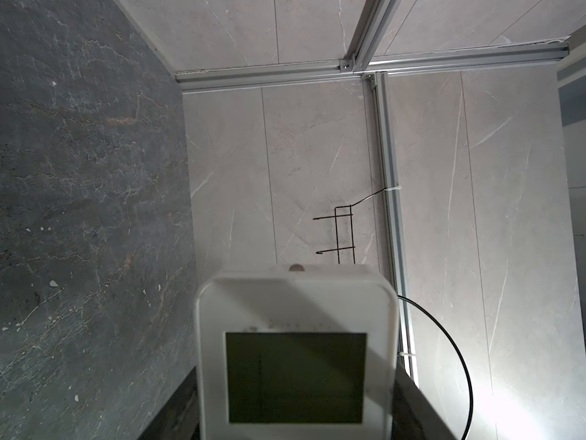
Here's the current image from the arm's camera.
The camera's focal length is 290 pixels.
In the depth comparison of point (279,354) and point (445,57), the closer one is point (279,354).
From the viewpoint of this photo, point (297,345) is 0.078 metres away.
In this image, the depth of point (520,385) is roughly 0.725 metres.
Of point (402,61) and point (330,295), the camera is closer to point (330,295).
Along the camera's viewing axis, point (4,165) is 0.225 metres out.
